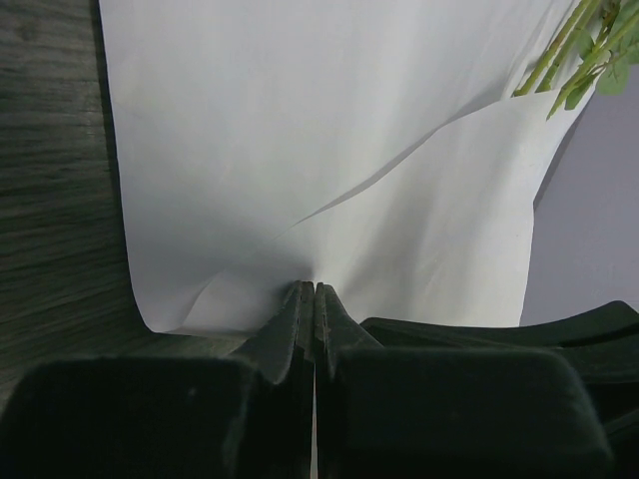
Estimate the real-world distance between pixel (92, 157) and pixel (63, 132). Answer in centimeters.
Around 0.7 cm, point to point.
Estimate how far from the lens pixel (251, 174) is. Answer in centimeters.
Roughly 10.7 cm.
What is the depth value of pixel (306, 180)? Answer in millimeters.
That's 126 mm.
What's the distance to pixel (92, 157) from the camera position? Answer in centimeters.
Pixel (92, 157) sits about 7.2 cm away.
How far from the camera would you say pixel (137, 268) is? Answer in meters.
Maybe 0.091 m.
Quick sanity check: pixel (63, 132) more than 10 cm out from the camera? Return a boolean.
False
